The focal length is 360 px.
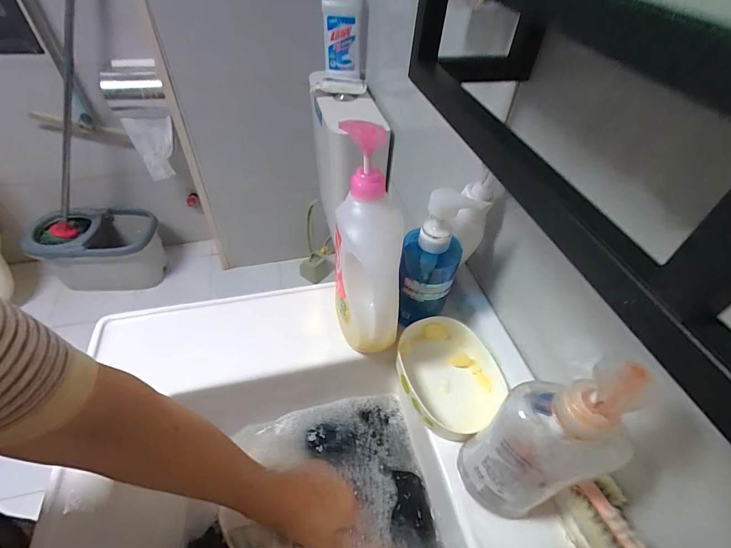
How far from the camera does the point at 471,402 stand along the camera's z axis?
427mm

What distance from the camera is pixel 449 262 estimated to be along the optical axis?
0.411m

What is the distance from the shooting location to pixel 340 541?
1.231ft

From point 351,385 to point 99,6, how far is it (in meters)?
1.360

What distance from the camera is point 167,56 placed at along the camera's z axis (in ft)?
3.597

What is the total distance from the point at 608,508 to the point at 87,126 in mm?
1808

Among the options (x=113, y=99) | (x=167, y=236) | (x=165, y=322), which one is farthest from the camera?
(x=167, y=236)

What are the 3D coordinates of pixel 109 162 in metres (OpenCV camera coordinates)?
(-1.023, -0.445, 1.453)

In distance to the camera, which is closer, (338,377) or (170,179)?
(338,377)

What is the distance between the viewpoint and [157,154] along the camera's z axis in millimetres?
1436

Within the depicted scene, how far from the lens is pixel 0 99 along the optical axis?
1294 mm

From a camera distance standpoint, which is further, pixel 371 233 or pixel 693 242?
pixel 371 233

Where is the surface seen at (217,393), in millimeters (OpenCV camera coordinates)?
(-170, 137, 417)

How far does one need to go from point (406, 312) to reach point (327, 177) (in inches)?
43.33

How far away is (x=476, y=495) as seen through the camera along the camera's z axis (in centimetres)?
35.1

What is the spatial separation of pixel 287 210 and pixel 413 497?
1.486m

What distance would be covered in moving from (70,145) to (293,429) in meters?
1.560

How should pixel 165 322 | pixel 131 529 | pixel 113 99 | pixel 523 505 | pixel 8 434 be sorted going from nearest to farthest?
pixel 8 434
pixel 523 505
pixel 131 529
pixel 165 322
pixel 113 99

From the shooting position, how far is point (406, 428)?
0.465 meters

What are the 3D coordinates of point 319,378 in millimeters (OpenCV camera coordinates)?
(-56, 126, 441)

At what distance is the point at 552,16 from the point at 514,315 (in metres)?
0.308

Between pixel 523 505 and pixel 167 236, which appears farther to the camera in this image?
pixel 167 236

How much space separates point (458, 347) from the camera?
0.453 metres
